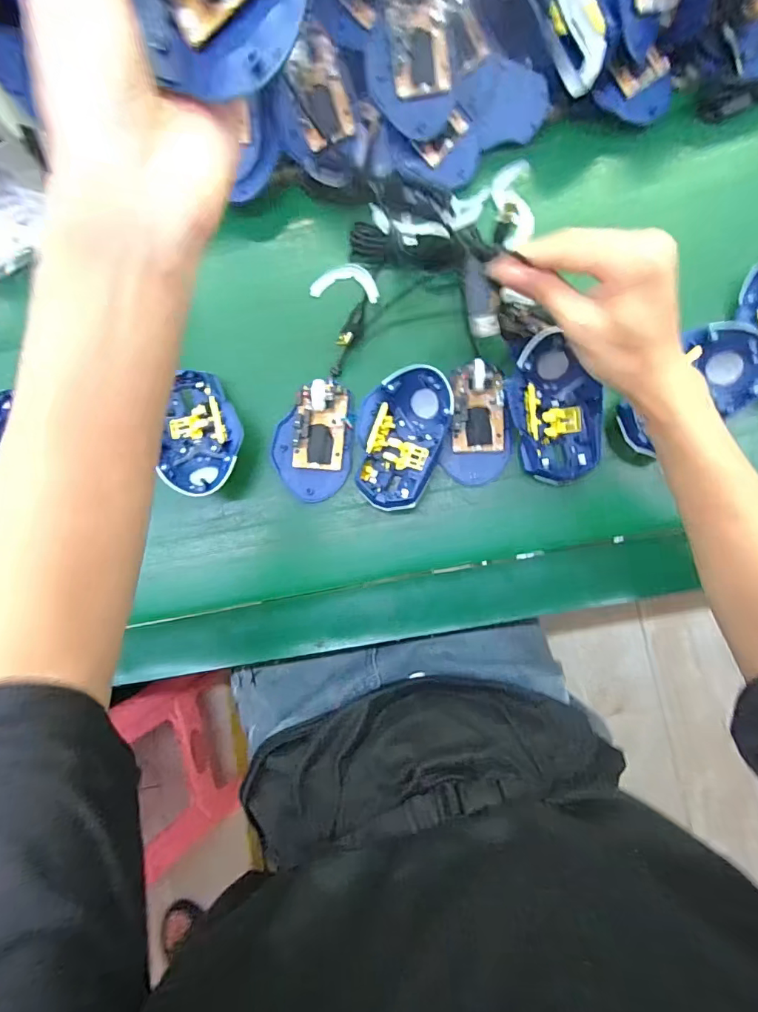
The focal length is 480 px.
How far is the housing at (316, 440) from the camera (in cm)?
42.9
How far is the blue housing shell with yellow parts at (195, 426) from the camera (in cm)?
43.2
